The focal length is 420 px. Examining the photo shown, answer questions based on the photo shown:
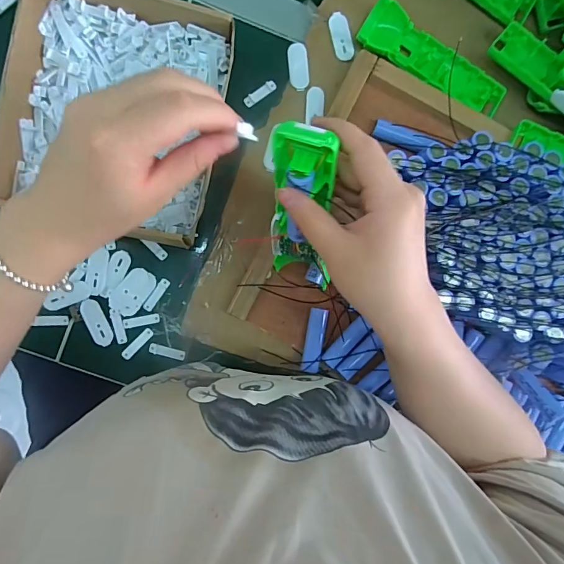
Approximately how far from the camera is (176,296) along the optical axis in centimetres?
43.2

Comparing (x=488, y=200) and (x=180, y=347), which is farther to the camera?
(x=180, y=347)

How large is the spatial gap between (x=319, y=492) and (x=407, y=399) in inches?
5.96

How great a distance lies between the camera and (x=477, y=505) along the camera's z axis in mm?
250

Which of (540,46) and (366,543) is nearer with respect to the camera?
(366,543)

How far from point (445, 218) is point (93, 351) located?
1.193 feet

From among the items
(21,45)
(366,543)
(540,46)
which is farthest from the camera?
(540,46)

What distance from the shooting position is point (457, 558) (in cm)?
20.6

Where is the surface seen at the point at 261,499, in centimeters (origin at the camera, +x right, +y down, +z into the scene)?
(-1.1, 11.3, 22.0)

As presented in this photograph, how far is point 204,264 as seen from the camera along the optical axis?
430mm

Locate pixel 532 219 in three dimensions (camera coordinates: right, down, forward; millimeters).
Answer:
(226, -57, 392)

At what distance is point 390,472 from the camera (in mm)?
247

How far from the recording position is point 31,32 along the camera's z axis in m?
0.351

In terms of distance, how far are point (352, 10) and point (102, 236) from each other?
372 millimetres

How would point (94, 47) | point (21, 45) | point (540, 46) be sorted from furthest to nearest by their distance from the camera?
point (540, 46) → point (94, 47) → point (21, 45)

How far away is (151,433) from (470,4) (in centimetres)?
52.4

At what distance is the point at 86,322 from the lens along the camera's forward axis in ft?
1.359

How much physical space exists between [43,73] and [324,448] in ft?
1.321

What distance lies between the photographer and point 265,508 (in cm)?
21.5

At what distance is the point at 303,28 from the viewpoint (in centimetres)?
43.9

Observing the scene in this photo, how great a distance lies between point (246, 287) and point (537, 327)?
27.0cm

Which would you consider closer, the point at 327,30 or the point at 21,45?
the point at 21,45

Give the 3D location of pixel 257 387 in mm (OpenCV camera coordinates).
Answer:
(-19, 78, 310)
